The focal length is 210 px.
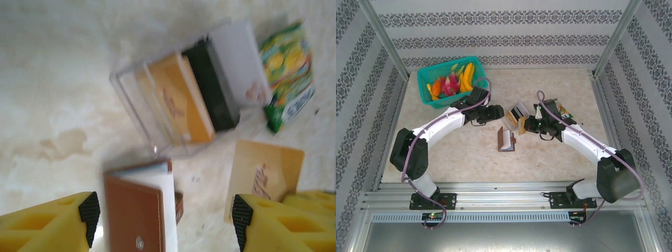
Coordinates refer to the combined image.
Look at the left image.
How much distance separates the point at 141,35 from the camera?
22.2 centimetres

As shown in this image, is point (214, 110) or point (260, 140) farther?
point (260, 140)

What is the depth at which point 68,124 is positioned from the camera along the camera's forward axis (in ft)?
0.624

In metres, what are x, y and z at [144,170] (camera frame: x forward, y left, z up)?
(0.208, 0.021, -0.043)

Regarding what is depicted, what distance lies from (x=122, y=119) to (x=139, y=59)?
0.067 m

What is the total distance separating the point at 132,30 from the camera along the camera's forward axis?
0.217 m

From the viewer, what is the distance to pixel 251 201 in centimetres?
8.0

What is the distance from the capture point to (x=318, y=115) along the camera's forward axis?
439mm

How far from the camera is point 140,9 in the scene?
0.722 ft

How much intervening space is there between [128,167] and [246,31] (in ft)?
0.585

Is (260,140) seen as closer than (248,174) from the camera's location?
No

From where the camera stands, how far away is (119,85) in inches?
8.38

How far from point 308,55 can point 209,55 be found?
0.822ft

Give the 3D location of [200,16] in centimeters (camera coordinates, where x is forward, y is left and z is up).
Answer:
(26.2, -4.6, 14.3)

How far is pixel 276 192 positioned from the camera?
17.8 cm

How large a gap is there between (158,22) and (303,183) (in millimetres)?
420

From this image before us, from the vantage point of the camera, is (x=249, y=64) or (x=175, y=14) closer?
(x=249, y=64)
